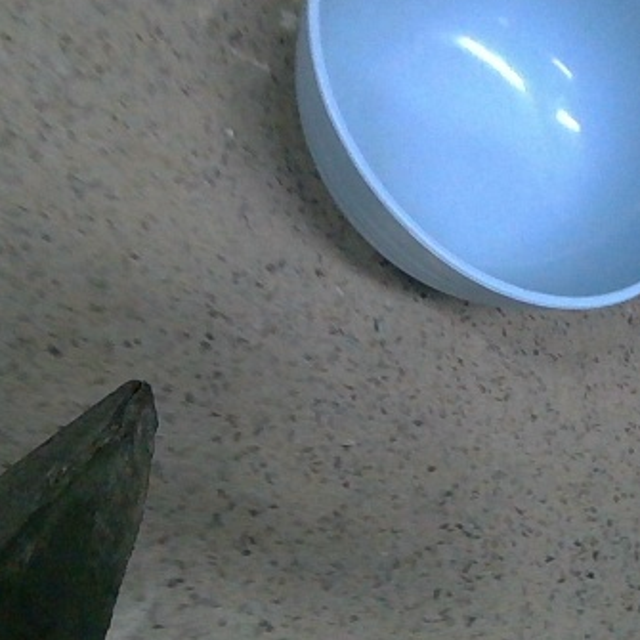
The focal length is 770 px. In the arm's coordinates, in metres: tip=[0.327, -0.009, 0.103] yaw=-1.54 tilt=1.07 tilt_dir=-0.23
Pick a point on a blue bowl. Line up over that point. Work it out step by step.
Blue bowl: pixel (505, 123)
Spot straight below the gripper: (226, 536)
Error right in the picture ≈ 0.078 m
Error up in the picture ≈ 0.147 m
Picture right, in the arm's axes = (cos(yaw), sin(yaw)) = (cos(-1.54), sin(-1.54)) = (0.031, -1.000)
Picture up, in the arm's axes = (-sin(yaw), cos(yaw)) = (1.000, 0.031)
Move = error right × picture right + error up × picture up = 0.078 × (0.031, -1.000) + 0.147 × (1.000, 0.031) = (0.149, -0.073) m
Goal = tip + move = (0.327, -0.009) + (0.149, -0.073) = (0.476, -0.082) m
Length of the move = √(0.149² + (-0.073)²) = 0.166 m
Lined up already (within 0.02 m)? 0.166 ≥ 0.02, so no
